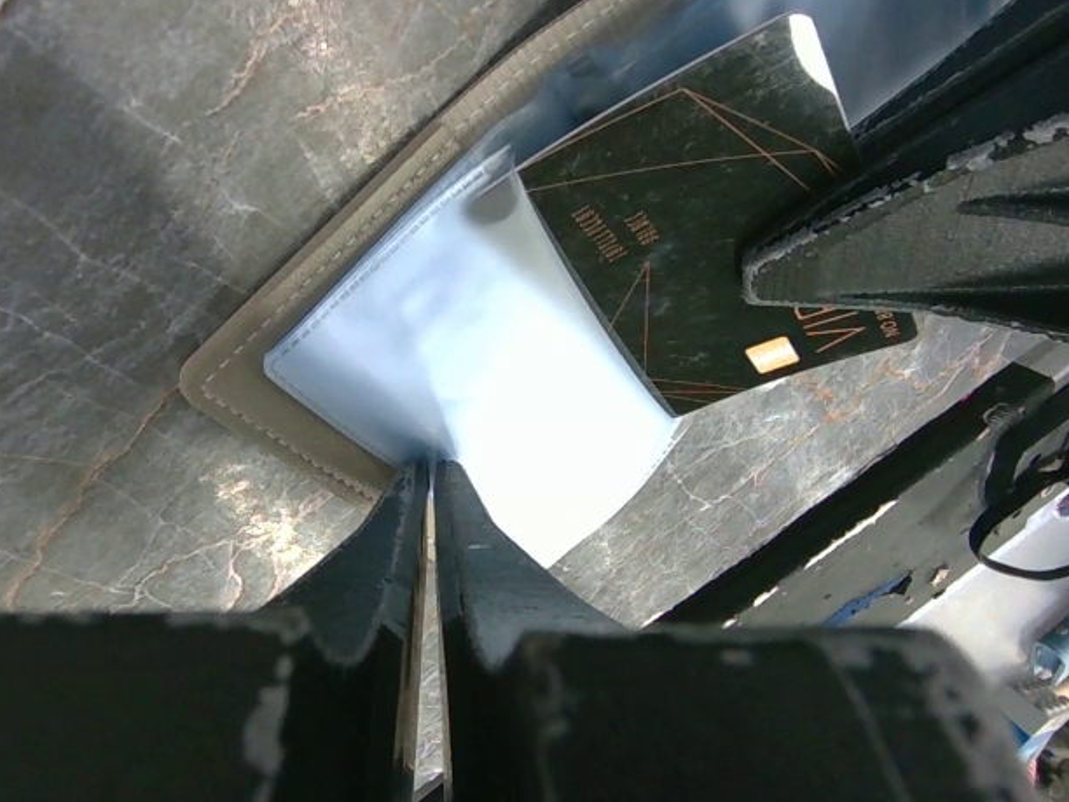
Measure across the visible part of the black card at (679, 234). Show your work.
Physical span: about 4.3 cm
Edge pixels: (573, 271), (834, 183)
Apparent span = sqrt((834 - 573)^2 + (271 - 183)^2) = 275 px
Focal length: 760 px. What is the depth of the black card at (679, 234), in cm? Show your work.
Depth = focal length * physical span / apparent span = 760 * 4.3 / 275 = 11.9 cm
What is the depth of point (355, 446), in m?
0.141
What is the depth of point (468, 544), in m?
0.101
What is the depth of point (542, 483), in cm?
16.7
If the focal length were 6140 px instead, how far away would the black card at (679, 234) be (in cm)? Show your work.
Depth = focal length * physical span / apparent span = 6140 * 4.3 / 275 = 96.0 cm
